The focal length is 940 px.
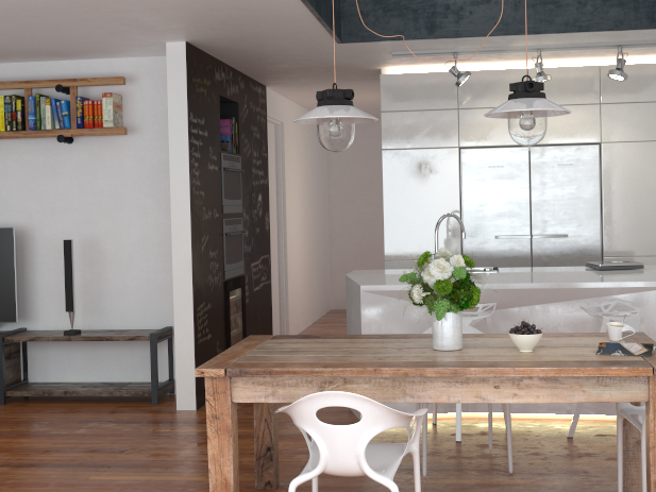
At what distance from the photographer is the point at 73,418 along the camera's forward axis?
6361 mm

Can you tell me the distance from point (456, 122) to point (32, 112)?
3273 mm

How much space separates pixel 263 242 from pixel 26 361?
7.66 feet

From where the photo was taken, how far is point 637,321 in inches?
209

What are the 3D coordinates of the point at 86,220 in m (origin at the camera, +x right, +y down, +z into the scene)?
(-1.80, -0.19, 7.12)

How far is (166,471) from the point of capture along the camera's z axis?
16.4 ft

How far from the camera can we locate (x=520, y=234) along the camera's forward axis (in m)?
7.59

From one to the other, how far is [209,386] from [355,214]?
8697mm

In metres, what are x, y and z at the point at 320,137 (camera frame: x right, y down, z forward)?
(-0.03, -0.47, 4.11)

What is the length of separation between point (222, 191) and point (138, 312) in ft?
3.62

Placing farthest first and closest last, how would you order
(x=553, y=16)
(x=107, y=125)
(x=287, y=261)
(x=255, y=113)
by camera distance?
1. (x=287, y=261)
2. (x=255, y=113)
3. (x=107, y=125)
4. (x=553, y=16)

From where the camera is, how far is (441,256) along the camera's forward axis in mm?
4103

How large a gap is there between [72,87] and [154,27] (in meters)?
1.35

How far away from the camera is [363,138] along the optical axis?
12.4 metres

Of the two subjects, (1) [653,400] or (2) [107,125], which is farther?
(2) [107,125]

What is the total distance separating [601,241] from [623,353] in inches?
153

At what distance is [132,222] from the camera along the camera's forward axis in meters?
7.06

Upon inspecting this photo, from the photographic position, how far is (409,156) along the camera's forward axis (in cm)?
769

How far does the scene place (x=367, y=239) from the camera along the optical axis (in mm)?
12411

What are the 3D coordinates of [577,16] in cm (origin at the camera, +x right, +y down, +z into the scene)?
(168, -154, 626)

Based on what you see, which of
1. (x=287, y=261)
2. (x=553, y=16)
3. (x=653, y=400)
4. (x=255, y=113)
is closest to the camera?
(x=653, y=400)

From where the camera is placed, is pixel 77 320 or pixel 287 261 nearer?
pixel 77 320
